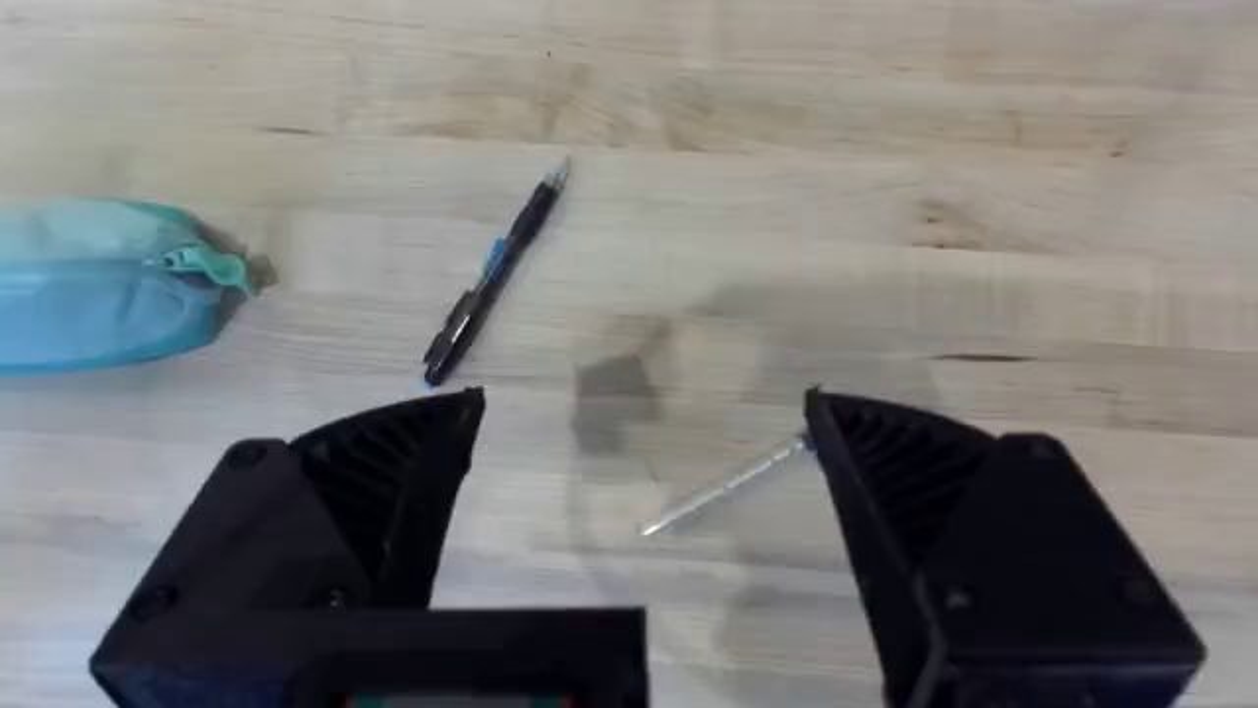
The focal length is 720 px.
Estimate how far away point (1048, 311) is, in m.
0.389
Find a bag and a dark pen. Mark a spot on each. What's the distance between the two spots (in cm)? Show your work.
Bag: at (114, 278), depth ≈ 34.2 cm
Dark pen: at (474, 305), depth ≈ 39.6 cm
Offset in the image plane ≈ 16.0 cm
Depth offset = 39.6 - 34.2 = 5.4 cm
Straight-line distance = √(offset in the image plane² + depth offset²) = √(16.0² + 5.4²) = 16.9 cm
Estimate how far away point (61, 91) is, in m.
0.416
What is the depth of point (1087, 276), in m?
0.388
